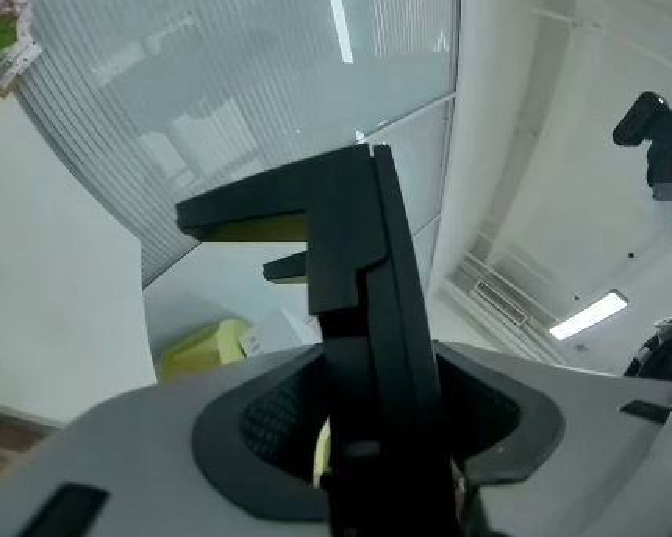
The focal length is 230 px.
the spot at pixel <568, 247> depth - 6 ft
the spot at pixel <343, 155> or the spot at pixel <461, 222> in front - the spot at pixel <343, 155>
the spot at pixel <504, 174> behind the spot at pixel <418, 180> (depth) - 2 ft
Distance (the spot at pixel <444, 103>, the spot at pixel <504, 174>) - 5 ft
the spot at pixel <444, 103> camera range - 3 ft
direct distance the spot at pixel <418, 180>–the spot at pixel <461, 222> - 4 ft
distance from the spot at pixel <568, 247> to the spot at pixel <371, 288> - 10 ft
